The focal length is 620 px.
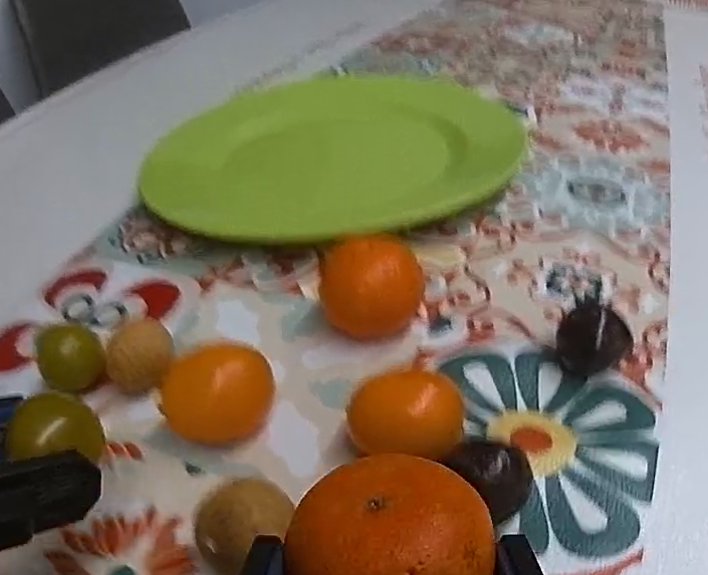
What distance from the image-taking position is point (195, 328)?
252mm

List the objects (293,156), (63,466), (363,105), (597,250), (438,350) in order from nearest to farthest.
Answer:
(63,466)
(438,350)
(597,250)
(293,156)
(363,105)

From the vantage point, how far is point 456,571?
9.3cm

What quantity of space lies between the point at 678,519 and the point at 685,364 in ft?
0.236

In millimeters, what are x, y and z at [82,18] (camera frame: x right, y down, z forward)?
(-520, -535, 1037)

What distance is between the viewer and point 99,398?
8.78 inches

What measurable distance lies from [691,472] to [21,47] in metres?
1.229

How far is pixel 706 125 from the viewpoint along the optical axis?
1.337 feet

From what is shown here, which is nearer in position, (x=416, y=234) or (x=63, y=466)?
(x=63, y=466)

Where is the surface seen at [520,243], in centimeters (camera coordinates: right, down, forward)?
(7.8, -2.2, 28.4)

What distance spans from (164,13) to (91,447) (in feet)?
4.133

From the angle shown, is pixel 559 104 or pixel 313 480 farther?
pixel 559 104

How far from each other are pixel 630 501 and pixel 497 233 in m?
0.153

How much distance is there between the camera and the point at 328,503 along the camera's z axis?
10.4cm

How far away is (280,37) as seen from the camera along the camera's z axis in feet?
2.173

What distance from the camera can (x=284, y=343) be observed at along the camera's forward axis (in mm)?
239

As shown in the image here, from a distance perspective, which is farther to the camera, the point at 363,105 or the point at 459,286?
the point at 363,105

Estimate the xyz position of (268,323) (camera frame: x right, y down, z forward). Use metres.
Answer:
(-0.035, 0.014, 0.250)

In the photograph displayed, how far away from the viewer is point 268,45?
0.635 metres

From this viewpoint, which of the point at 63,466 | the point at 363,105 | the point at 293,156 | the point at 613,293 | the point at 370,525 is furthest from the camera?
the point at 363,105

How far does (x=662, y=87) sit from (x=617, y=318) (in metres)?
0.378

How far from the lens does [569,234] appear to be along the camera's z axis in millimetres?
288
